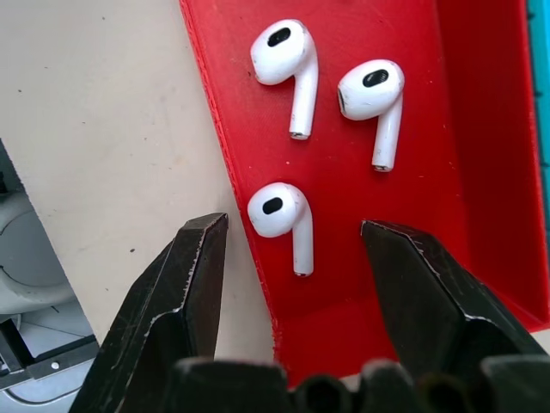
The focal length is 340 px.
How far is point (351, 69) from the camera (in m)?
0.100
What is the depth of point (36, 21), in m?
0.098
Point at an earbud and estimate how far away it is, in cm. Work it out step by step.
Location: (284, 52)
Edges: (275, 22), (304, 138)
Apparent size = sqrt((304 - 275)^2 + (138 - 22)^2) = 120 px
True size: about 3.2 cm
Depth = focal length * true size / apparent size = 340 * 3.2 / 120 = 9.1 cm
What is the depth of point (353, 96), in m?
0.094
